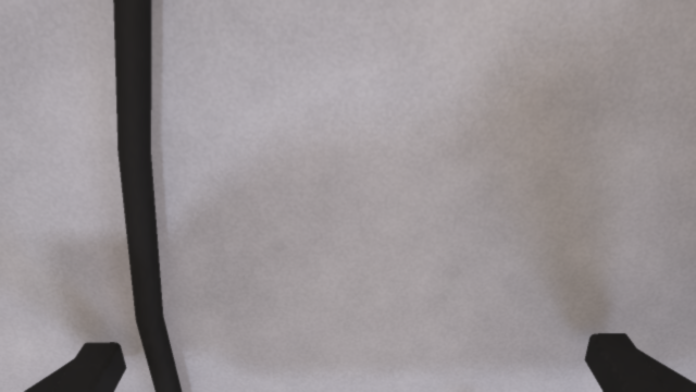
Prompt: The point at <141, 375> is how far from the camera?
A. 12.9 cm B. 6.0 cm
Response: A

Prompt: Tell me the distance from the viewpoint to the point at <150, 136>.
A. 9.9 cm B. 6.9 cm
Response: A

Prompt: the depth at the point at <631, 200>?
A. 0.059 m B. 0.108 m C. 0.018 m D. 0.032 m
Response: B

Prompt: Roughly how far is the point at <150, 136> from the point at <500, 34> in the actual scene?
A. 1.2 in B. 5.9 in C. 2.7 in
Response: C

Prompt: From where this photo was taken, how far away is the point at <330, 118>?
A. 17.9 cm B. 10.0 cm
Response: B

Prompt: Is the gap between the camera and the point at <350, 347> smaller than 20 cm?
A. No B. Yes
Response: B

